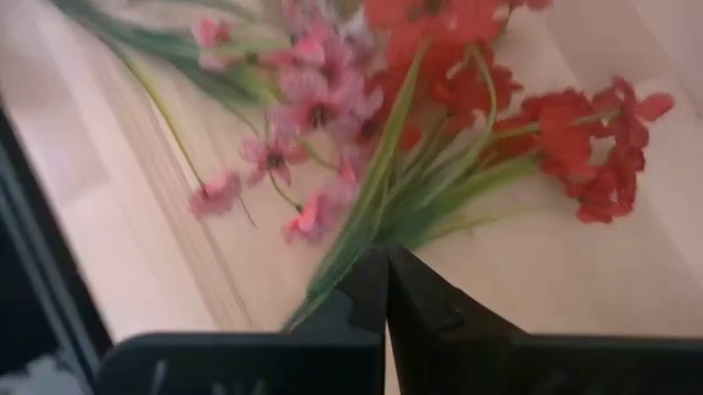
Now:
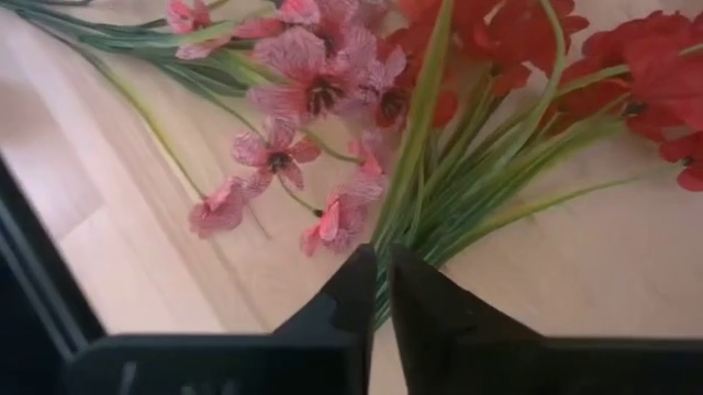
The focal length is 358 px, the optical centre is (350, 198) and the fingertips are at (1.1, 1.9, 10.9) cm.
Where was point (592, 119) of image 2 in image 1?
[516, 160]
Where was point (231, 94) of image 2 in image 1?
[238, 100]
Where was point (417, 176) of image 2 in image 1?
[383, 187]
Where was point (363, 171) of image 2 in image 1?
[340, 178]
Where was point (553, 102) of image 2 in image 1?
[488, 144]
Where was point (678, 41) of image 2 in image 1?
[576, 112]
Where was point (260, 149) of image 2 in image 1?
[262, 150]
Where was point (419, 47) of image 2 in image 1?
[393, 90]
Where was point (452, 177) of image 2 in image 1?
[410, 191]
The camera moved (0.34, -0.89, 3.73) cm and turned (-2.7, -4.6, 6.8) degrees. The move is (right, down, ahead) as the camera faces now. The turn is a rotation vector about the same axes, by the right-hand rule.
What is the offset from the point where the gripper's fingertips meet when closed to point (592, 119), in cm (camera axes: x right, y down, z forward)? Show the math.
Match in image 1: (516, 160)
Lens distortion: small
Without the rotation = (516, 160) rotated by (2.7, 4.6, -6.8) degrees = (547, 119)
Parallax in x = 547 - 592 = -45 px
Pixels from centre = 547 - 350 = 197 px
Depth = (focal length * move right - pixels from centre * move ahead) / parallax = (358 * 0.34 - 197 * 3.73) / (-45) = (121.72 - 734.81) / (-45) = -613.09 / (-45) = 13.6 cm
Right of the camera = (x - centre x) * depth / focal length = (592 - 350) * 13.6 / 358 = 9.2 cm
Down from the camera = (y - centre y) * depth / focal length = (119 - 198) * 13.6 / 358 = -3.0 cm
From the fingertips = (right, down, depth) - fingertips = (9.2, -3.0, 13.6) - (1.1, 1.9, 10.9) = (8.1, -4.9, 2.7) cm
Between the fingers? no
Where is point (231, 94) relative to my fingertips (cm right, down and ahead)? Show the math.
Match in image 1: (238, 100)
Lens distortion: small
Without the rotation = (238, 100) rotated by (2.7, 4.6, -6.8) degrees = (256, 96)
Parallax in x = 256 - 231 = 25 px
Pixels from centre = 256 - 350 = -94 px
Depth = (focal length * move right - pixels from centre * move ahead) / parallax = (358 * 0.34 - (-94) * 3.73) / 25 = (121.72 - (-350.62)) / 25 = 472.34 / 25 = 18.9 cm
Right of the camera = (x - centre x) * depth / focal length = (231 - 350) * 18.9 / 358 = -6.3 cm
Down from the camera = (y - centre y) * depth / focal length = (94 - 198) * 18.9 / 358 = -5.5 cm
From the fingertips = (right, down, depth) - fingertips = (-6.3, -5.5, 18.9) - (1.1, 1.9, 10.9) = (-7.4, -7.4, 8.0) cm
Between the fingers? no
